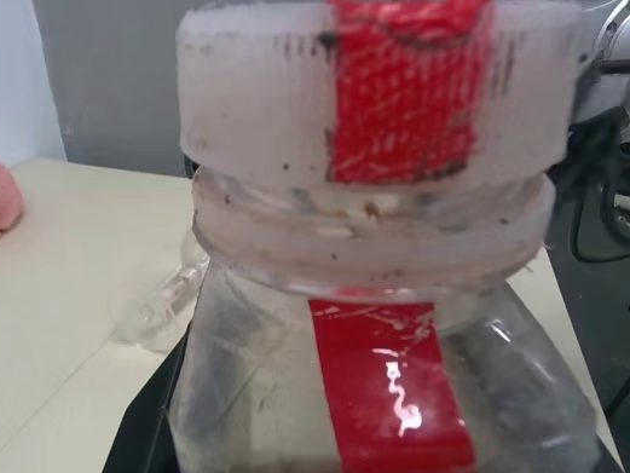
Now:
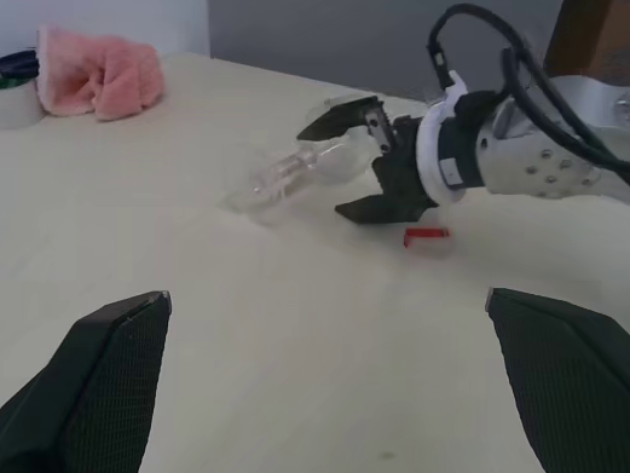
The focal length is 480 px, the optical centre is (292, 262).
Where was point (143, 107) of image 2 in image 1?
[1, 231]
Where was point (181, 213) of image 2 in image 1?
[68, 355]
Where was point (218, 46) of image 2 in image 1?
[73, 148]
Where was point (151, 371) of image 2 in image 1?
on the gripper
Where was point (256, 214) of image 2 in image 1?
[149, 342]
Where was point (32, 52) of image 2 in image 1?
out of view
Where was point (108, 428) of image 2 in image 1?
on the gripper
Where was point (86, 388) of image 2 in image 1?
on the gripper
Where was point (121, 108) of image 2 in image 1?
out of view
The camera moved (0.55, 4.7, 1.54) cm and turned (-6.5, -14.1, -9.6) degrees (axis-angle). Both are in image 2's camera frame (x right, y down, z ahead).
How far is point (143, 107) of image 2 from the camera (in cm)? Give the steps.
Same point in image 1: (1, 231)
Lens distortion: small
With the camera's turn undone = (1, 231) rotated by (6.5, 14.1, 9.6) degrees = (153, 147)
Parallax in y = 147 - 107 = 40 px
Pixels from centre = 147 - 262 = -115 px
Depth = (focal length * move down - pixels from centre * move ahead) / parallax = (480 * 4.7 - (-115) * 1.54) / 40 = (2256 - (-177.1)) / 40 = 2433.1 / 40 = 60.8 cm
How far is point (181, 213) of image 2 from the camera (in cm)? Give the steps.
Same point in image 1: (68, 355)
Lens distortion: small
With the camera's turn undone = (68, 355) rotated by (6.5, 14.1, 9.6) degrees = (194, 269)
Parallax in y = 269 - 213 = 56 px
Pixels from centre = 269 - 262 = 7 px
Depth = (focal length * move down - pixels from centre * move ahead) / parallax = (480 * 4.7 - 7 * 1.54) / 56 = (2256 - 10.78) / 56 = 2245.22 / 56 = 40.1 cm
